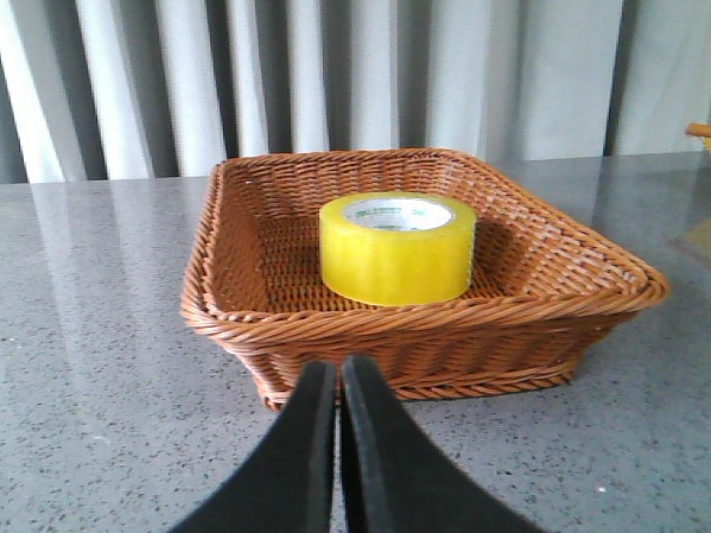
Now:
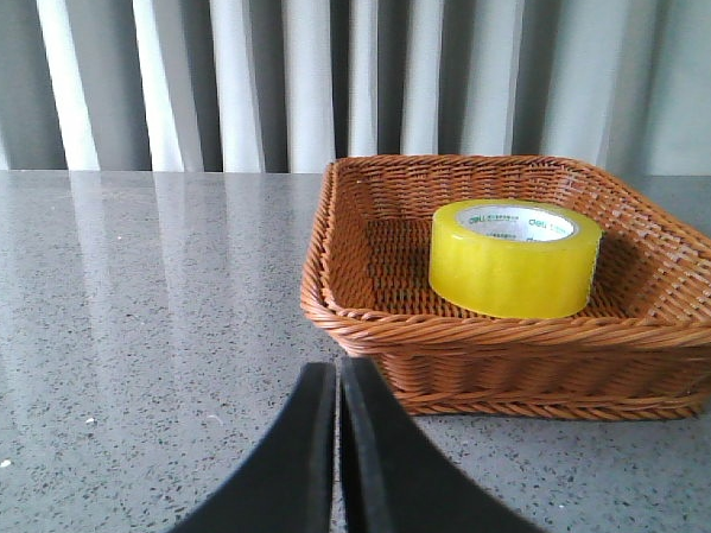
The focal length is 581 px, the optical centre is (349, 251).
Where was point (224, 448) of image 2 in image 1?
[112, 468]
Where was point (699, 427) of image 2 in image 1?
[572, 393]
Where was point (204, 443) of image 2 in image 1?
[90, 466]
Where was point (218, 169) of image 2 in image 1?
[102, 176]
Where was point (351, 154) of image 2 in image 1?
[242, 154]
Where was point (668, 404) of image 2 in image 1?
[542, 374]
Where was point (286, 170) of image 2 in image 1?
[176, 174]
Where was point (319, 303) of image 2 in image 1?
[200, 309]
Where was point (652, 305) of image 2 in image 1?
[525, 283]
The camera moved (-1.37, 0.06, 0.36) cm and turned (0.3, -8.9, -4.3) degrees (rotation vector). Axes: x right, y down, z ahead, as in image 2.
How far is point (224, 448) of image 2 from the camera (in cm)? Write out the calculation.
Same point in image 1: (112, 468)
Lens distortion: small
Without the rotation = (112, 468) rotated by (-0.3, 8.9, 4.3) degrees = (197, 446)
Disparity in x = 197 - 224 = -27 px
Pixels from centre = 197 - 349 = -152 px
Depth = (focal length × move right - pixels from centre × move ahead) / disparity = (581 × (-1.37) - (-152) × 0.36) / (-27) = (-795.97 - (-54.72)) / (-27) = -741.25 / (-27) = 27.5 cm
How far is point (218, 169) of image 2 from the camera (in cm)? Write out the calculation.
Same point in image 1: (102, 176)
Lens distortion: small
Without the rotation = (102, 176) rotated by (-0.3, 8.9, 4.3) degrees = (209, 169)
Disparity in x = 209 - 218 = -9 px, too small to triangulate
Depth by eye ≈ 80.3 cm
